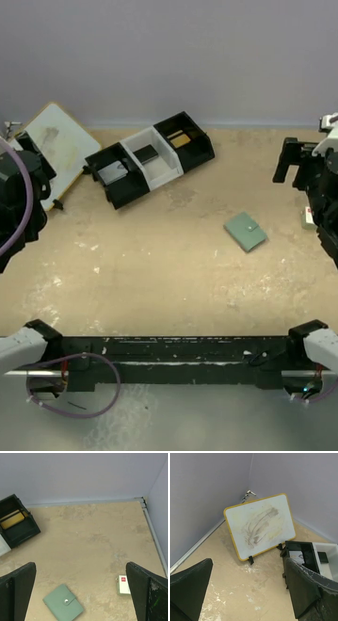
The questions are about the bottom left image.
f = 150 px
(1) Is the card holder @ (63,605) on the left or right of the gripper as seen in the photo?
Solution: left
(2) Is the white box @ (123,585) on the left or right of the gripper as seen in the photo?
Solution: right
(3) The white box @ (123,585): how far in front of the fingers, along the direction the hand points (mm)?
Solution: 123 millimetres
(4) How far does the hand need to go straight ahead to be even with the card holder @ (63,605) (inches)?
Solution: 2.9 inches
